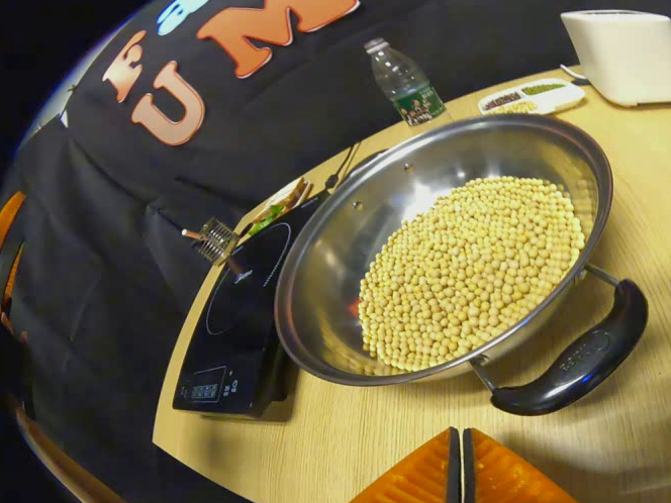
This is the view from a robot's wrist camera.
> Depth of the spot at pixel (x=565, y=236) from the viewer? Roughly is fine. Say it as you would aloud.
Six inches
> Depth of the spot at pixel (x=385, y=369) from the viewer? Roughly is fine. Say it as you would aloud.
Eight inches
> Depth of the spot at pixel (x=409, y=248) from the viewer? Roughly is fine. Say it as you would aloud.
Eleven inches
> Depth of the spot at pixel (x=271, y=493) from the viewer? Roughly is fine. Say it as you would aloud.
Eight inches
> Depth of the spot at pixel (x=370, y=145) from the viewer? Roughly is fine. Say it as you would aloud.
Twenty-seven inches
